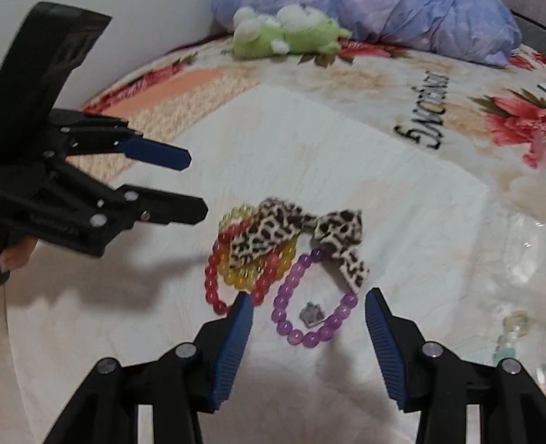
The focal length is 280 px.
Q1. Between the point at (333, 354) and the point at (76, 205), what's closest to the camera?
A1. point at (76, 205)

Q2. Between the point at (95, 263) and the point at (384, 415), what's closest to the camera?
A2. point at (384, 415)

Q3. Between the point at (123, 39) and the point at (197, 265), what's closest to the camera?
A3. point at (197, 265)

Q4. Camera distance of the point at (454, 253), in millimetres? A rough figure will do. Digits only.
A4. 181

